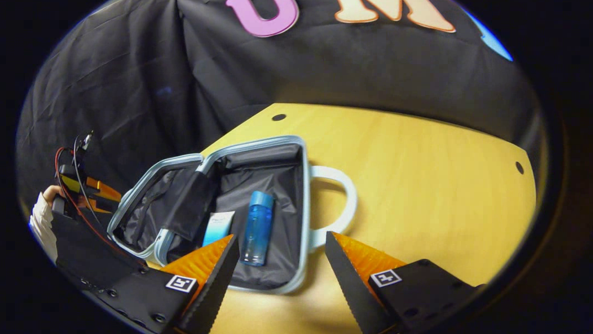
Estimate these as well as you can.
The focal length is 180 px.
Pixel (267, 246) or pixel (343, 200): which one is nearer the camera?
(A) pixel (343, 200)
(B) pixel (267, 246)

B

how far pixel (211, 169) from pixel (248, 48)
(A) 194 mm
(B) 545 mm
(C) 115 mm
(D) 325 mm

B

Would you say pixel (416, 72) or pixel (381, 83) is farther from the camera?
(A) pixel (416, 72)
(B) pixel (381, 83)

B

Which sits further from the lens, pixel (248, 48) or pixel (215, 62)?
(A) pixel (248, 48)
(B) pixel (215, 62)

B

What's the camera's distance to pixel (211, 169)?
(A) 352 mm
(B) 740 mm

A

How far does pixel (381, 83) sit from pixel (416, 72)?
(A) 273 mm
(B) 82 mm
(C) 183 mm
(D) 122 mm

D

